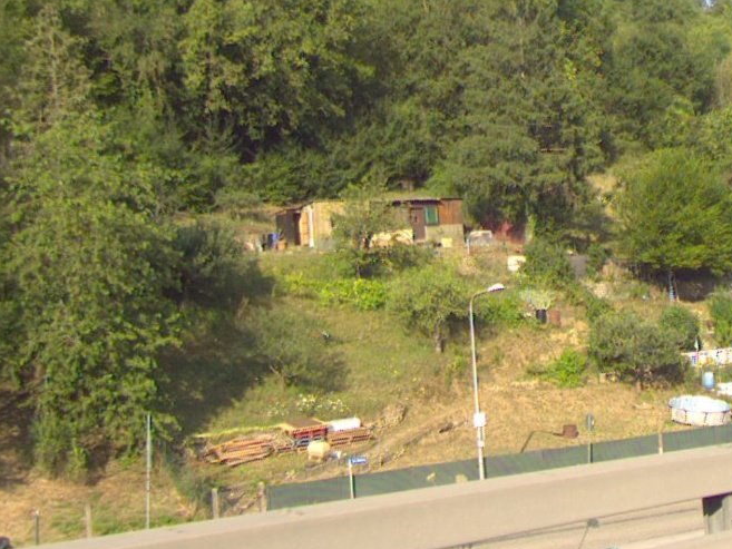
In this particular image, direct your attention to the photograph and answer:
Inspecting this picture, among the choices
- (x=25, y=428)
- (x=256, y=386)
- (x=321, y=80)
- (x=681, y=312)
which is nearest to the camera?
(x=25, y=428)

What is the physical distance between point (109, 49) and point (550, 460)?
3869 cm

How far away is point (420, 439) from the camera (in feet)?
149

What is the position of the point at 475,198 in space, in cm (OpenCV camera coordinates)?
(727, -477, 7258)

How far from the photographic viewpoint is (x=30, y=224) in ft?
123

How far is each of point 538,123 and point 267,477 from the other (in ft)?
104

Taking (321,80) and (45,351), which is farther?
(321,80)

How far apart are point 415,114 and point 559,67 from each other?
15.4m

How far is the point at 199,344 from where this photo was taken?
49.1 meters

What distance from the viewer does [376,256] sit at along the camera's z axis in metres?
61.9

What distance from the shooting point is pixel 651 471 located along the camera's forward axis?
39.4 metres

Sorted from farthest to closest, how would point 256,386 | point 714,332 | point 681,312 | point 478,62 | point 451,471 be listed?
1. point 478,62
2. point 714,332
3. point 681,312
4. point 256,386
5. point 451,471

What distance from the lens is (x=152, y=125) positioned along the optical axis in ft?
220

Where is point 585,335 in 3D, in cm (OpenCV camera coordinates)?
(1173, 314, 5818)

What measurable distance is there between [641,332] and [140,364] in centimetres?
2469

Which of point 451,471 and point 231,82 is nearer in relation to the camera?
point 451,471

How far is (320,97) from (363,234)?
1510 centimetres

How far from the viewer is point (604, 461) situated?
38.6m

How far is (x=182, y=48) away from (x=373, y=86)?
15.5 metres

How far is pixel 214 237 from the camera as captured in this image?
168 feet

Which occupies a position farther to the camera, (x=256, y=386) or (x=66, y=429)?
(x=256, y=386)

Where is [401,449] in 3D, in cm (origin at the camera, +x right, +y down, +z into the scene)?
(145, 665, 4368)

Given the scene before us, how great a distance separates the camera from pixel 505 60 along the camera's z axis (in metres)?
64.6
